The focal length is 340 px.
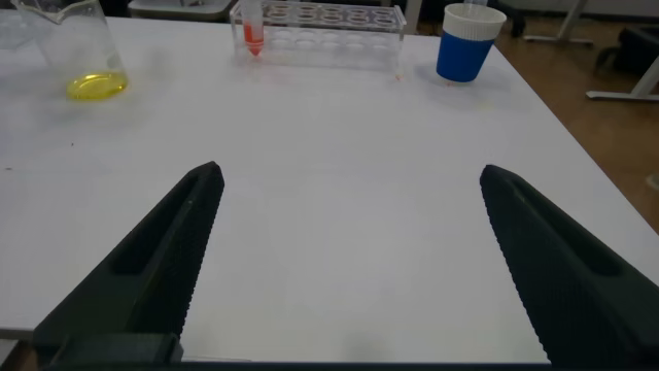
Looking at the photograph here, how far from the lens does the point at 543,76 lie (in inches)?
86.86

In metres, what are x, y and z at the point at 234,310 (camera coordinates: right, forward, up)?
(-0.064, 0.231, -0.084)

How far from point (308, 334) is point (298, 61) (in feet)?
1.34

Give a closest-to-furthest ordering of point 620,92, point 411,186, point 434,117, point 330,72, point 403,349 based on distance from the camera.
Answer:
point 403,349 → point 411,186 → point 434,117 → point 330,72 → point 620,92

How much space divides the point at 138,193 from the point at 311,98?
0.24m

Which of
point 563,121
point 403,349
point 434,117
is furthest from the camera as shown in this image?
point 563,121

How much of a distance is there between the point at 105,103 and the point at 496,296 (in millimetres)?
469

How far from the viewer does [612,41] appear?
109.09 inches

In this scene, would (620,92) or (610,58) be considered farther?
(610,58)

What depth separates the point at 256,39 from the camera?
47.7 cm

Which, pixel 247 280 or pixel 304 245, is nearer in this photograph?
pixel 247 280

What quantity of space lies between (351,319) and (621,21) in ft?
14.63

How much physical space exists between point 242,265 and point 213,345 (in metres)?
0.06

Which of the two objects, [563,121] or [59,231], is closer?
[59,231]

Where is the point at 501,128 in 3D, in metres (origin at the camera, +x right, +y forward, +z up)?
(0.216, 0.410, 0.075)

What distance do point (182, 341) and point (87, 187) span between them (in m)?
0.19

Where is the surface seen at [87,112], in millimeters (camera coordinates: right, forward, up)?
(-284, 392, 90)

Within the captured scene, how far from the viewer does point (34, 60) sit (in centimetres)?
47.9

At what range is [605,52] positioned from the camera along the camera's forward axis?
8.038 feet

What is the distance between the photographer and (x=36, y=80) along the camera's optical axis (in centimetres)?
43.9

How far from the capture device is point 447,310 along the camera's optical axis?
9.41 inches

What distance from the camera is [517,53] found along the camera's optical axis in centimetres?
247.8

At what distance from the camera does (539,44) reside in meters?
2.62
